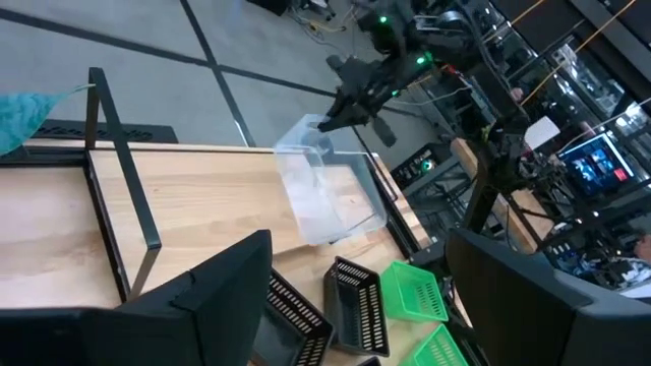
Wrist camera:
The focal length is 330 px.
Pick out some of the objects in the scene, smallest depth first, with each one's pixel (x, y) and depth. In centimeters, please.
1. teal plastic bag: [21, 115]; 24.8 cm
2. black metal frame: [26, 156]; 39.4 cm
3. black plastic basket: [291, 331]; 51.6 cm
4. black plastic basket: [352, 292]; 66.2 cm
5. green plastic basket: [409, 292]; 77.6 cm
6. black metal frame: [376, 171]; 101.0 cm
7. computer monitor: [595, 166]; 298.3 cm

